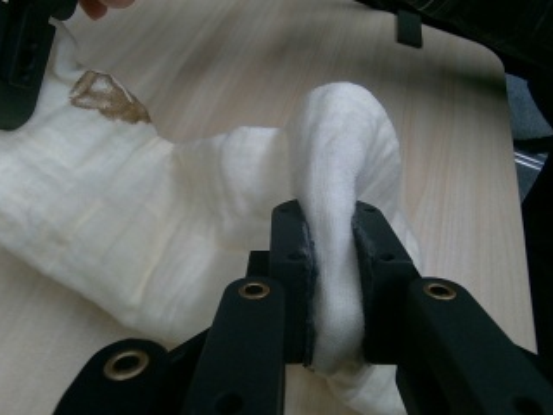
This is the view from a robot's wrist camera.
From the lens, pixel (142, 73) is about 23.1 centimetres away.
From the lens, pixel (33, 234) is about 10.0 centimetres away.
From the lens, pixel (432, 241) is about 19.8 centimetres away.
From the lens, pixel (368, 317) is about 8.0 centimetres away.
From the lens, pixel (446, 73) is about 28.3 centimetres away.
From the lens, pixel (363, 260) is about 8.5 centimetres away.
